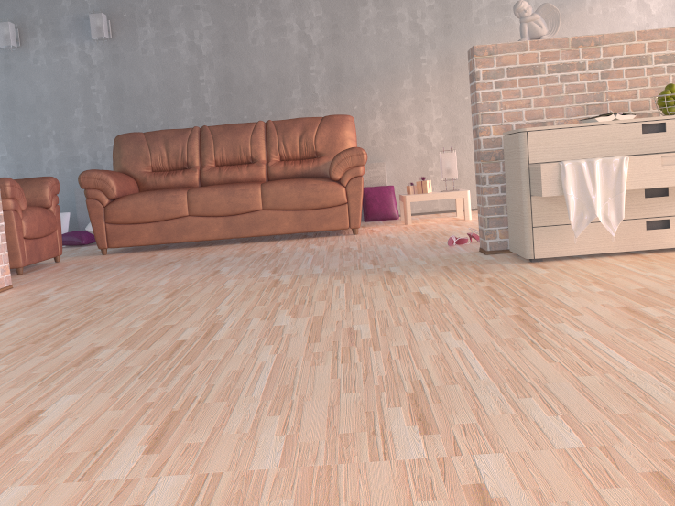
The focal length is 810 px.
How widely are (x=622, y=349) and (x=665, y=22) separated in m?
6.51

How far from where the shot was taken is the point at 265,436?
5.11ft

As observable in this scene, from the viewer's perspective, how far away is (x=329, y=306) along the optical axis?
300 cm

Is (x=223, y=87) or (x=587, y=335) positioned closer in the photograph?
(x=587, y=335)

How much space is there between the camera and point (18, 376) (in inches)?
88.0

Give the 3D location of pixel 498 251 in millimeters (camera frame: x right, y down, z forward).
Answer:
(824, -9, 4178)

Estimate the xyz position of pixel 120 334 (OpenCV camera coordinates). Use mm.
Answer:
(-742, 279, 2757)

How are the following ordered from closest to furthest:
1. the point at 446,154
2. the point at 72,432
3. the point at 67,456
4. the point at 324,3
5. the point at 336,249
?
the point at 67,456 → the point at 72,432 → the point at 336,249 → the point at 446,154 → the point at 324,3

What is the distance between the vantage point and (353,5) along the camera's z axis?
25.0 feet

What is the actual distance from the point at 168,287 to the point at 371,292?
1.15 m

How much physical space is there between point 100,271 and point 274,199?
1563 mm

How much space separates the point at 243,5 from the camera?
763 cm

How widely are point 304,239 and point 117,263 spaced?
1.42 m

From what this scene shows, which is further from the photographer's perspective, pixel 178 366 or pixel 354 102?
pixel 354 102

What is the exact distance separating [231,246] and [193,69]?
249 cm

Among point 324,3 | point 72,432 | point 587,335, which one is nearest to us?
point 72,432

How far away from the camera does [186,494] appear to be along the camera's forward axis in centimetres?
129

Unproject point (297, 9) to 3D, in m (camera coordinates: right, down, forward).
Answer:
(-0.38, -2.29, 7.63)

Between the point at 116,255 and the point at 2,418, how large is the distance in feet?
14.1

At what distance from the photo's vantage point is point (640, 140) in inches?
144

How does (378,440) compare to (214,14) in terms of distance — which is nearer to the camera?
(378,440)

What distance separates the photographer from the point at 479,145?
4133mm

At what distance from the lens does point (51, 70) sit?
25.3ft
